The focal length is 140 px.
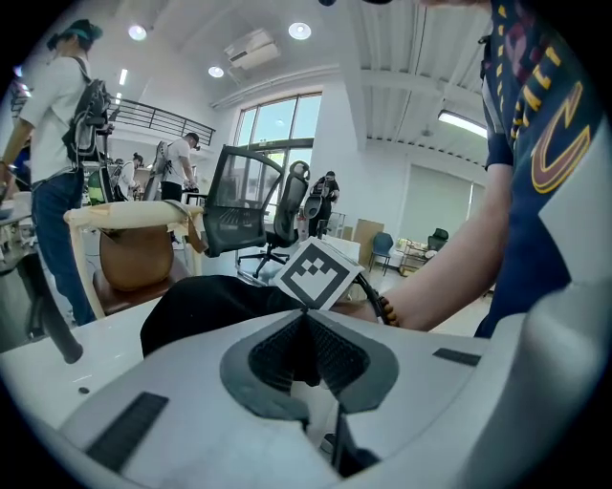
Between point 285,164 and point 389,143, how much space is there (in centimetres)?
287.3

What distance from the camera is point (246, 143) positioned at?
4283mm

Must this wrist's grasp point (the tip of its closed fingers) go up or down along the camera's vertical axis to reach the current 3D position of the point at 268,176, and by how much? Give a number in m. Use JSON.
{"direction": "up", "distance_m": 0.482}

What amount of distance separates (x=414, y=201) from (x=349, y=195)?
1.528 metres

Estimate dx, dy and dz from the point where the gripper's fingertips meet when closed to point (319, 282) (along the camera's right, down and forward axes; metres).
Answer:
(0.007, -0.015, 0.022)

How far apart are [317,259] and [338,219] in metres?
3.001

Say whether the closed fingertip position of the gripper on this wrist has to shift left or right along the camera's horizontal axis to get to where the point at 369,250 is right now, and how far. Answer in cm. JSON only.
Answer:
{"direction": "right", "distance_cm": 154.4}

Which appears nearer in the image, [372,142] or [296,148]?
[372,142]

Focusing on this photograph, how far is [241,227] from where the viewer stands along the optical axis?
914 mm

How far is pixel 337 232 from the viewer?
3059 millimetres

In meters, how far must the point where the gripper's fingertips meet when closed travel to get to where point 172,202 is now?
0.408

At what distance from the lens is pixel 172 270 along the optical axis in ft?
1.448

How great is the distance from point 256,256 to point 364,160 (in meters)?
3.174

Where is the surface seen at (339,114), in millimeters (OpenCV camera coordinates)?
(918, -3271, 2923)

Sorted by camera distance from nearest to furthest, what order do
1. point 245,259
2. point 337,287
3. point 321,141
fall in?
point 337,287, point 245,259, point 321,141

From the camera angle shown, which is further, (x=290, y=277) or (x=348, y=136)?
(x=348, y=136)

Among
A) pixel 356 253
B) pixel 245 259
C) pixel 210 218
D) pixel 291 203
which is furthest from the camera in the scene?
pixel 245 259

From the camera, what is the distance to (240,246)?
34.91 inches

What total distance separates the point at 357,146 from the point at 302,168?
2.538 m

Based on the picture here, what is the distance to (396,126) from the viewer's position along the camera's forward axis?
203.1 centimetres

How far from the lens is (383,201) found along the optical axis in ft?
9.858

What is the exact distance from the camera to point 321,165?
11.084ft

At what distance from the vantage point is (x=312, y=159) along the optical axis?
343.9cm

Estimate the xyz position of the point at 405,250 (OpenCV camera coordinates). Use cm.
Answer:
(232.4, 21.7, 288.9)

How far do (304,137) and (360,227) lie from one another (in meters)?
3.030

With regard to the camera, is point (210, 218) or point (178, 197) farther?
point (178, 197)

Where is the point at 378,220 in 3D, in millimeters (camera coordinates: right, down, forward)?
(1728, -495, 3126)
